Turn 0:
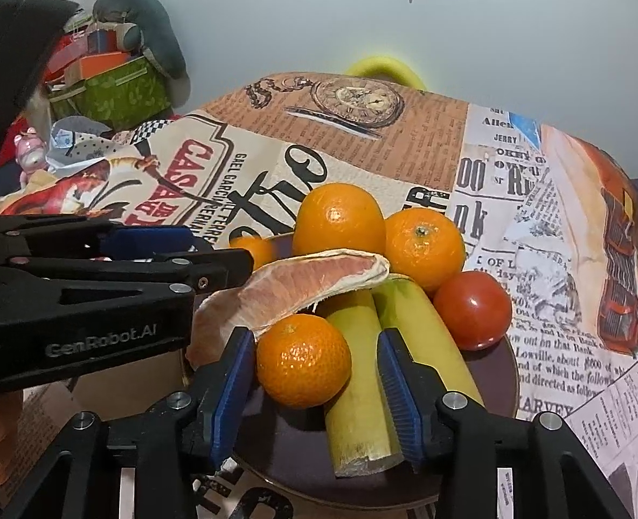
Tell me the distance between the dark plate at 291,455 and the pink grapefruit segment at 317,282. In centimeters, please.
8.1 centimetres
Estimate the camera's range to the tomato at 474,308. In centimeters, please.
17.1 centimetres
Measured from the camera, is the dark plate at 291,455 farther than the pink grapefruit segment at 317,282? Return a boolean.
False
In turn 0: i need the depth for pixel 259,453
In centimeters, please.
12.0 centimetres
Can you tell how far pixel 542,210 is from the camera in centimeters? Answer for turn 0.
27.3 centimetres
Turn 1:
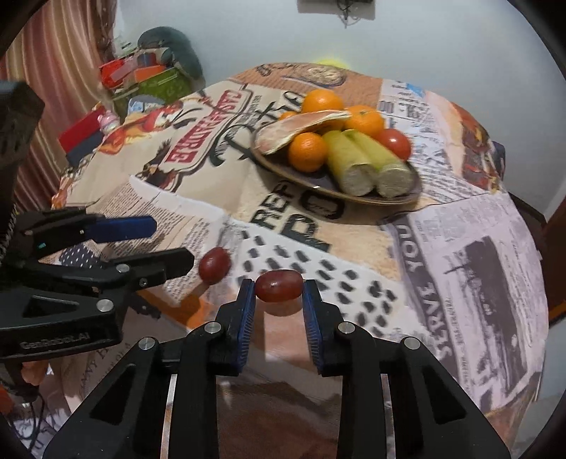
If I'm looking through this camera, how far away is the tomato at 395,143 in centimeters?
20.5 centimetres
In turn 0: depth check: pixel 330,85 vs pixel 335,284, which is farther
Pixel 330,85
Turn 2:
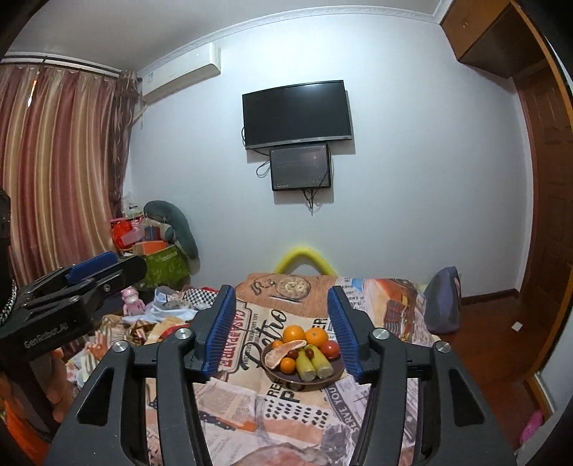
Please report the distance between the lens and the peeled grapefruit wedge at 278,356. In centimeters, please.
43.3 centimetres
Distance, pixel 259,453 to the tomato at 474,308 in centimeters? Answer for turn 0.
13.3 centimetres
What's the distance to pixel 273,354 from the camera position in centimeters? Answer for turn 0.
11.2 centimetres
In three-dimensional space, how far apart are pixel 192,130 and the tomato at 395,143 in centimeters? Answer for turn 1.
27.3 centimetres
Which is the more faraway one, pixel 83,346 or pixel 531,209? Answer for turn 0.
Pixel 531,209
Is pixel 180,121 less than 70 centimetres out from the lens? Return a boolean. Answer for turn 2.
False
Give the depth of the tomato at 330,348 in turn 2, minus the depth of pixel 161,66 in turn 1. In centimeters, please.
-51.2 centimetres
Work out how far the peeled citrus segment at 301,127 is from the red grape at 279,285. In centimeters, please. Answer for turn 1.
14.8 centimetres
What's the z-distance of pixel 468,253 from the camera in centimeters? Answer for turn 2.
123.7 centimetres
